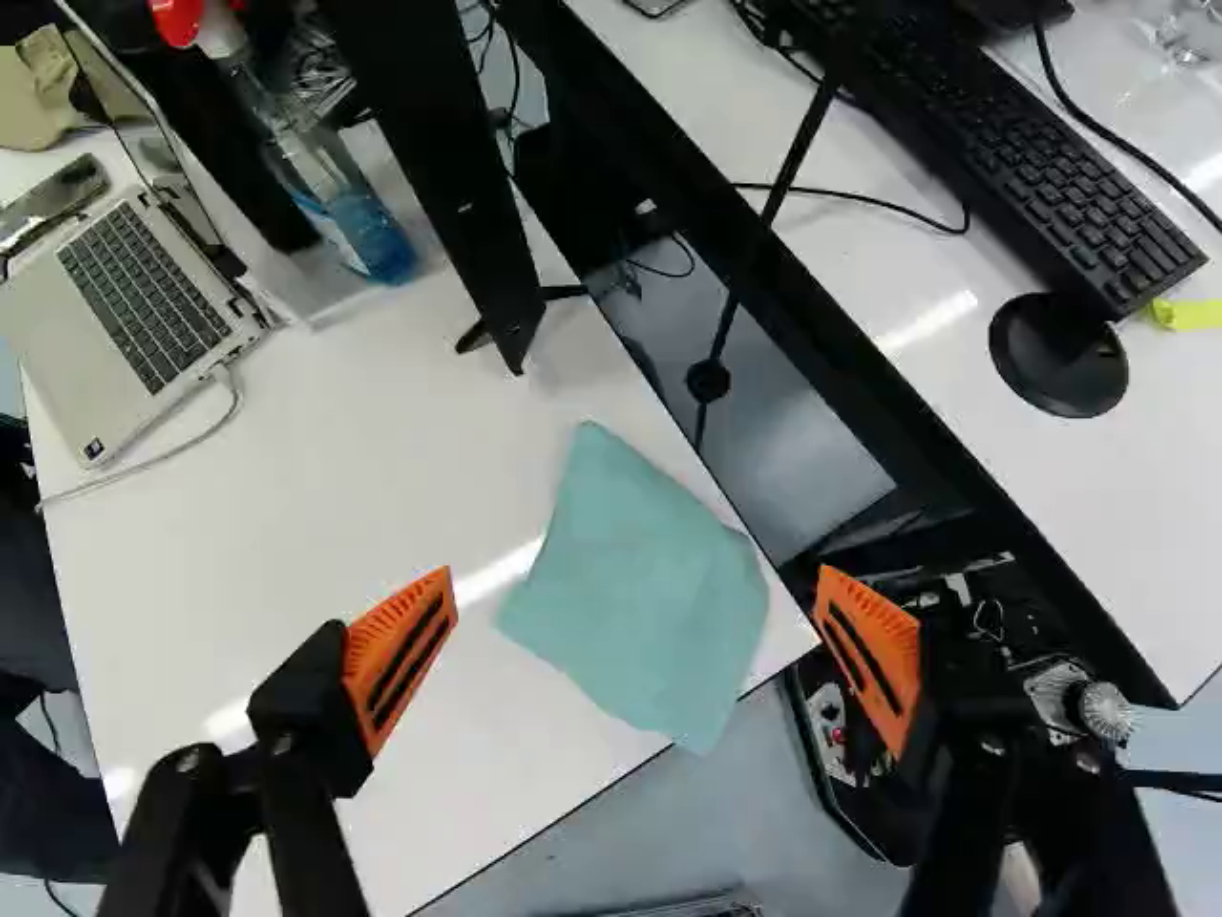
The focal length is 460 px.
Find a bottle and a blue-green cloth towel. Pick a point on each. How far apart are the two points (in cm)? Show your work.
Bottle: at (308, 153), depth ≈ 38.4 cm
Blue-green cloth towel: at (642, 597), depth ≈ 39.7 cm
Difference across the image ≈ 47.8 cm
Depth difference = 39.7 − 38.4 = 1.3 cm
Distance = √(difference across the image² + depth difference²) = √(47.8² + 1.3²) = 47.8 cm
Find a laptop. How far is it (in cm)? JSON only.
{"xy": [121, 316], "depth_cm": 48.1}
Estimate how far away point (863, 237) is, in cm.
31.4
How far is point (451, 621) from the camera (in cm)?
18.4
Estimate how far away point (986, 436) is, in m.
0.274
